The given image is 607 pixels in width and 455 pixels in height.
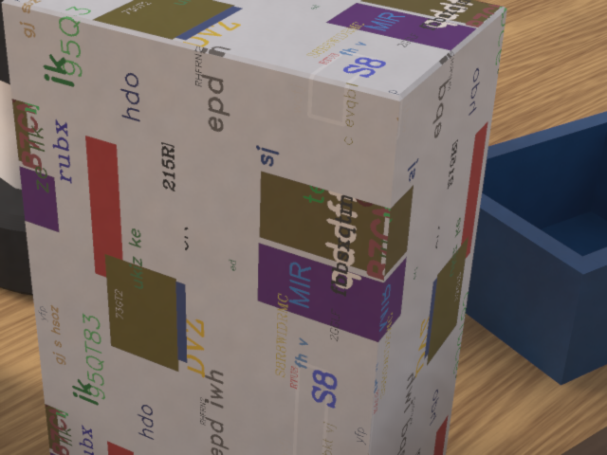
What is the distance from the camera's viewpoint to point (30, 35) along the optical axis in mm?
257

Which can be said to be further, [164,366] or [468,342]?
[468,342]

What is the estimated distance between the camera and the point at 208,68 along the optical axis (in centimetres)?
23.6

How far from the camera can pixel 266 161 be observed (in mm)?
240

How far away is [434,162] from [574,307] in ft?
0.46

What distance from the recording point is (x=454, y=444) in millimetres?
357

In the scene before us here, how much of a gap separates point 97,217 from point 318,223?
0.06 m

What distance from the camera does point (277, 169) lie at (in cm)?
23.9

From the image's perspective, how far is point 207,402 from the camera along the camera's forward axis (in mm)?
284

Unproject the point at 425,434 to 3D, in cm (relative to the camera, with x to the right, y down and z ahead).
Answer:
(3.4, 5.8, 30.9)

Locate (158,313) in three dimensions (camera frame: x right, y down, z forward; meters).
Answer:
(-0.036, 0.022, 0.278)

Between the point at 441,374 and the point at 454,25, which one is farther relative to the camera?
the point at 441,374

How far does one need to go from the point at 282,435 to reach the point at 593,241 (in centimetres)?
23.2

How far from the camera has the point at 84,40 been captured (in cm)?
24.9

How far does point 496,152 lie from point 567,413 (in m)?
0.11

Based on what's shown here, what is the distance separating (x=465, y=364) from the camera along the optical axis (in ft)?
1.29

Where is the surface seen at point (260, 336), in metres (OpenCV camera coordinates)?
(-0.010, 0.026, 0.264)

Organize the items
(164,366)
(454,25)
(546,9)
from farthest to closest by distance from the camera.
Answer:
(546,9) > (164,366) > (454,25)

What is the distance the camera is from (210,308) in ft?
0.88

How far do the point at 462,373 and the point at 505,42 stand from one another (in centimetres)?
32.9

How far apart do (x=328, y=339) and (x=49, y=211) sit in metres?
0.08

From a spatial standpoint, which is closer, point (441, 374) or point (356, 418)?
point (356, 418)

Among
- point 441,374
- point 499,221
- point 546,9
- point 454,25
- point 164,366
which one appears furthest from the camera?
point 546,9
